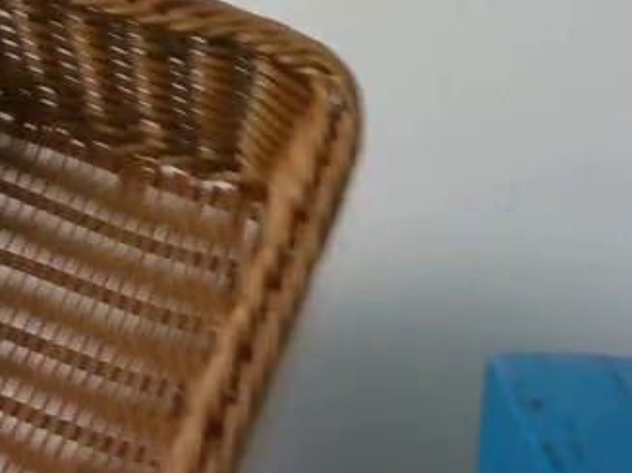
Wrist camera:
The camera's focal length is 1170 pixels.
what's the real distance pixel (x=609, y=319) to pixel (x=468, y=435)
Answer in cm.
The straight-line distance between pixel (x=609, y=319) and pixel (x=468, y=435) is 7.2 centimetres.
Camera distance of pixel (x=468, y=435) in cm?
The camera sees pixel (x=468, y=435) at a depth of 44.5 centimetres.
Distance of pixel (x=267, y=136) relative to pixel (x=596, y=265) in cm?
As the crow flies, pixel (x=596, y=265) to pixel (x=267, y=136) is 14.0 centimetres.
How far apart are pixel (x=559, y=226) and pixel (x=149, y=62) in real space, point to point in cm?
The distance separating pixel (x=559, y=226) and pixel (x=149, y=62) is roughly 17.6 centimetres.
Could you estimate how far pixel (x=145, y=307) is from the camera in cm?
As far as I can tell, pixel (x=145, y=307) is 46.9 centimetres from the camera.
Need depth of pixel (x=609, y=319) from the camera. Answer in cm.
Measured from the camera, pixel (x=609, y=319) is 45.8 centimetres away.
